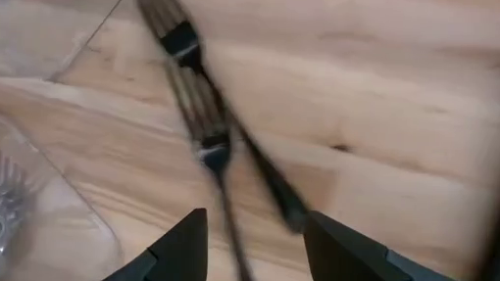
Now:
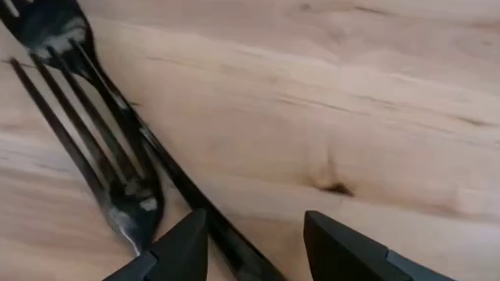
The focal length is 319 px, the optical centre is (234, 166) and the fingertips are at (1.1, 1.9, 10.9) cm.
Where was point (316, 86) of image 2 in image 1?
[331, 83]
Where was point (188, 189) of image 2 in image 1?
[250, 142]
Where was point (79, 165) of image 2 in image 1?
[184, 124]
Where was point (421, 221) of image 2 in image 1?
[394, 172]
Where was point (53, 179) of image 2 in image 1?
[166, 131]
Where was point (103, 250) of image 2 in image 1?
[192, 177]
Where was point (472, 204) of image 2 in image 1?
[429, 162]
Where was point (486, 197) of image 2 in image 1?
[441, 158]
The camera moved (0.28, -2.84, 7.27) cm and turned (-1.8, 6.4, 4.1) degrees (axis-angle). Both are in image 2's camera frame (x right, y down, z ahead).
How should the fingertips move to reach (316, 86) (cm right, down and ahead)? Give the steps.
In image 1: (331, 83)
Lens distortion: small
With the camera's turn undone = (331, 83) rotated by (1.8, -6.4, -4.1) degrees = (288, 69)
Parallax in x = 288 − 316 = -28 px
Pixels from centre = 288 − 234 = 54 px
Depth = (focal length × move right − pixels from centre × move ahead) ÷ parallax = (319 × 0.28 − 54 × 7.27) ÷ (-28) = (89.32 − 392.58) ÷ (-28) = -303.26 ÷ (-28) = 10.8 cm
Right of the camera = (x − centre x) × depth ÷ focal length = (316 − 234) × 10.8 ÷ 319 = 2.8 cm
Down from the camera = (y − centre y) × depth ÷ focal length = (86 − 166) × 10.8 ÷ 319 = -2.7 cm
From the fingertips = (right, down, depth) − fingertips = (2.8, -2.7, 10.8) − (1.1, 1.9, 10.9) = (1.7, -4.6, -0.1) cm
Is that point where the fingertips would close? no
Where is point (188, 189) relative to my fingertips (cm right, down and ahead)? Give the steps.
In image 1: (250, 142)
Lens distortion: small
With the camera's turn undone = (250, 142) rotated by (1.8, -6.4, -4.1) degrees = (212, 132)
Parallax in y = 132 − 189 = -57 px
Pixels from centre = 132 − 166 = -34 px
Depth = (focal length × move down − pixels from centre × move ahead) ÷ parallax = (319 × (-2.84) − (-34) × 7.27) ÷ (-57) = (-905.96 − (-247.18)) ÷ (-57) = -658.78 ÷ (-57) = 11.6 cm
Right of the camera = (x − centre x) × depth ÷ focal length = (188 − 234) × 11.6 ÷ 319 = -1.7 cm
Down from the camera = (y − centre y) × depth ÷ focal length = (189 − 166) × 11.6 ÷ 319 = 0.8 cm
From the fingertips = (right, down, depth) − fingertips = (-1.7, 0.8, 11.6) − (1.1, 1.9, 10.9) = (-2.8, -1.1, 0.7) cm
Is that point where the fingertips would close? maybe
